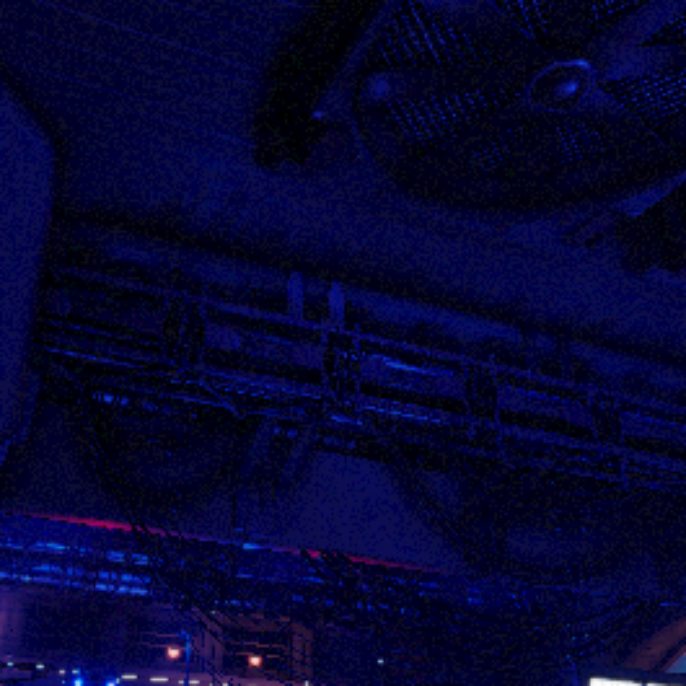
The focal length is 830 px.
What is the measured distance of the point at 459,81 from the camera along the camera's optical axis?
10.4 meters

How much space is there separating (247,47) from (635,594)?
46.8 ft

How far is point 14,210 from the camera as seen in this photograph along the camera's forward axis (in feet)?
34.5

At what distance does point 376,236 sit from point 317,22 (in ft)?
15.7

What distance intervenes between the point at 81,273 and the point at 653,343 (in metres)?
11.9

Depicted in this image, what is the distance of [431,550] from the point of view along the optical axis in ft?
54.7

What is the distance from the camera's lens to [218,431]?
14.8 m

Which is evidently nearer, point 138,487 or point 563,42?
point 563,42

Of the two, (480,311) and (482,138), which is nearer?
(482,138)

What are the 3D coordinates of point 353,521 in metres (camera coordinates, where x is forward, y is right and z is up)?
(16.10, 0.12, -3.53)

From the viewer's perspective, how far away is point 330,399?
12593mm

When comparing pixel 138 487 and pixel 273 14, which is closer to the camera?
pixel 273 14

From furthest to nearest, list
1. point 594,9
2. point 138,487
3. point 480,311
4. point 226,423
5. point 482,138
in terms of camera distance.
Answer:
point 480,311, point 226,423, point 138,487, point 482,138, point 594,9

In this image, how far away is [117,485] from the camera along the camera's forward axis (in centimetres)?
1407

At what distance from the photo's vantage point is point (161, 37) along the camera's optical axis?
10.6 meters

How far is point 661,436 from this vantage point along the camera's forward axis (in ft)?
50.6

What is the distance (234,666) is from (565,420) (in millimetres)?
30777

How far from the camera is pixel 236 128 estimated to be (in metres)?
12.0

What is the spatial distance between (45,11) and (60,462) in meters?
7.21

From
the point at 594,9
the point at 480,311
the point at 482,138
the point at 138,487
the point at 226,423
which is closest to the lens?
the point at 594,9

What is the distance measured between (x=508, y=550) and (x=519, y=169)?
8.77 m

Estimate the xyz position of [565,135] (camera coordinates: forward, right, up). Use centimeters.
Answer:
(1170, 272, 257)

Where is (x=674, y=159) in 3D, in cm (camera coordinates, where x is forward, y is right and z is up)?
(1157, 398, 219)
